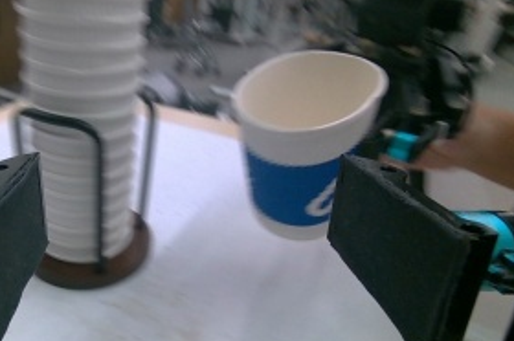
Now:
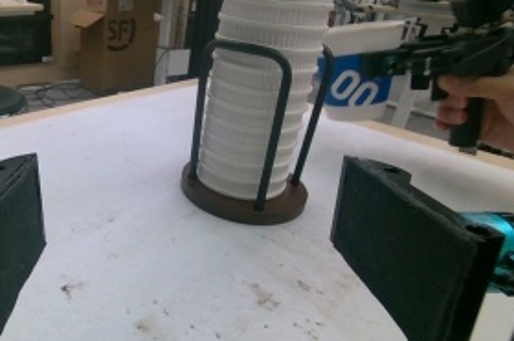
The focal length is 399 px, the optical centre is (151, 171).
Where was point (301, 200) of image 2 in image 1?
[146, 247]
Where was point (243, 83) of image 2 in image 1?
[58, 152]
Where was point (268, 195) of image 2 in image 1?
[107, 252]
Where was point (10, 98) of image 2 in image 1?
out of view
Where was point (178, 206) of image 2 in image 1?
hidden
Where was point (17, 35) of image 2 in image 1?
out of view
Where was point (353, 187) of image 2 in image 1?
on the gripper
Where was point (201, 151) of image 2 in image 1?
hidden
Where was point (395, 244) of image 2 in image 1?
on the gripper
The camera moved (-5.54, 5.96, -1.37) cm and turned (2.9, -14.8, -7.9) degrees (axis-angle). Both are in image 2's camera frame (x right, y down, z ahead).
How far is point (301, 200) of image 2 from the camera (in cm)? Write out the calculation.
Same point in image 1: (146, 247)
Lens distortion: small
Without the rotation = (146, 247) rotated by (-2.9, 14.8, 7.9) degrees = (239, 276)
Shift in y = 276 - 200 = 76 px
Pixels from centre = 276 - 171 = 105 px
Depth = (focal length * move down - pixels from centre * move ahead) / shift = (399 * 5.96 - 105 * (-1.37)) / 76 = (2378.04 - (-143.85)) / 76 = 2521.89 / 76 = 33.2 cm
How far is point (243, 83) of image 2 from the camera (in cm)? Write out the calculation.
Same point in image 1: (58, 152)
Lens distortion: small
Without the rotation = (58, 152) rotated by (-2.9, 14.8, 7.9) degrees = (164, 167)
Shift in y = 167 - 83 = 84 px
Pixels from centre = 167 - 171 = -4 px
Depth = (focal length * move down - pixels from centre * move ahead) / shift = (399 * 5.96 - (-4) * (-1.37)) / 84 = (2378.04 - 5.48) / 84 = 2372.56 / 84 = 28.2 cm
